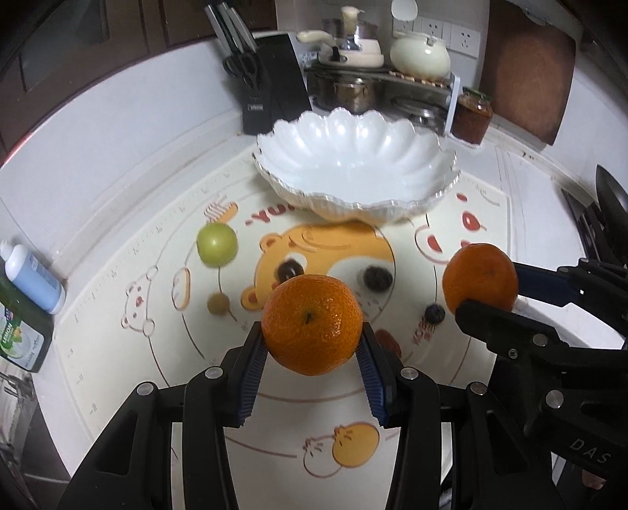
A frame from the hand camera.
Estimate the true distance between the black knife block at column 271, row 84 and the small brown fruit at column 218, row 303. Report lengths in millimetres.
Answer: 423 mm.
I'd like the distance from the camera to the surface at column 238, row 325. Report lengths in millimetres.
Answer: 223 mm.
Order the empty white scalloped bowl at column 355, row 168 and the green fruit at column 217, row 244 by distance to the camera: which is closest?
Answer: The green fruit.
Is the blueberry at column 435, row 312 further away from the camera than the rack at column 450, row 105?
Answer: No.
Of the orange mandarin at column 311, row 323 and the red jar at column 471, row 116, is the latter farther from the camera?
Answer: Yes.
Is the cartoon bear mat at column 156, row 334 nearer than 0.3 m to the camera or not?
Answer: Yes.
